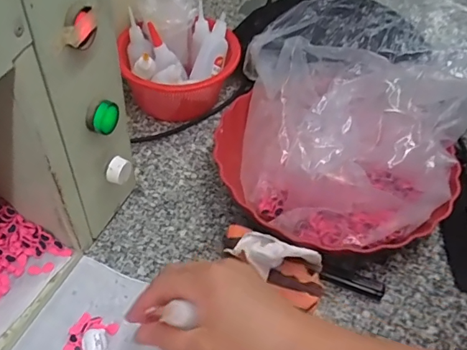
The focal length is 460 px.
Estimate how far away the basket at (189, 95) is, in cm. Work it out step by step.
Edge pixels: (118, 58), (241, 58)
Actual span ≈ 14.9 cm
Apparent span = 241 - 118 = 123 px
Distance from the camera = focal length · actual span / apparent span = 460 · 14.9 / 123 = 55.7 cm
